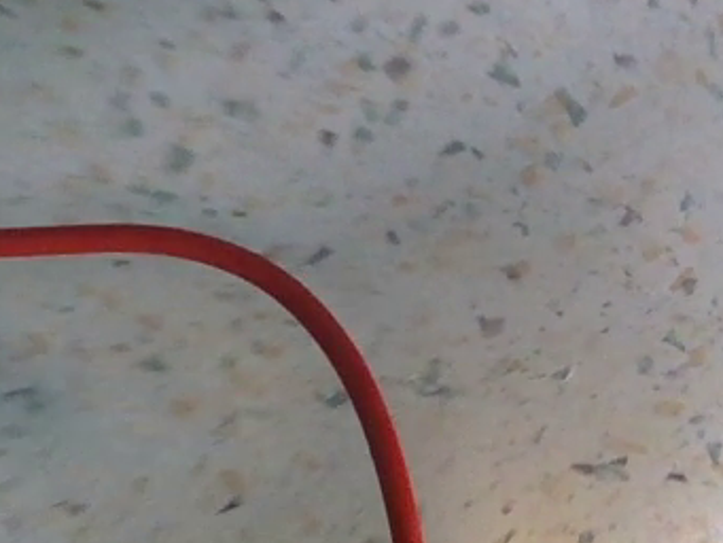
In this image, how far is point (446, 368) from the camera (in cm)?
10.1

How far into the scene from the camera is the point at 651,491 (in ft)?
0.320

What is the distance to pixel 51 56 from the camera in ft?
0.346

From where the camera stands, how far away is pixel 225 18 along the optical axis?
0.336ft

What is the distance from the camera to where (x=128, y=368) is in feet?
0.348

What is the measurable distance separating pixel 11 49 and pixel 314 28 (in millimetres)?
38

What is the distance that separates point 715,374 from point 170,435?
6.8 cm

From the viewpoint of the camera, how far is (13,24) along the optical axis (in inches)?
4.17

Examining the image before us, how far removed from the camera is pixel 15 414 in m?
0.108

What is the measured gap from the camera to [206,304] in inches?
4.10

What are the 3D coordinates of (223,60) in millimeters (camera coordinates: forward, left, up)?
(103, 16, 25)

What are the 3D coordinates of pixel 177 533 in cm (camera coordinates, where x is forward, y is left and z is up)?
(10.6, 2.4, -3.4)

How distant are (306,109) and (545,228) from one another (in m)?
0.032

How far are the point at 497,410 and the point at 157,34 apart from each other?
61 millimetres

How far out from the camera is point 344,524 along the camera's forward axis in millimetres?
103

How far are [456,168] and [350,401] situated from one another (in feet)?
0.101

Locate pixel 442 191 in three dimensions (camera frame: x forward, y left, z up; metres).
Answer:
(0.100, -0.010, 0.009)

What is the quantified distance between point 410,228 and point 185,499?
0.149 feet
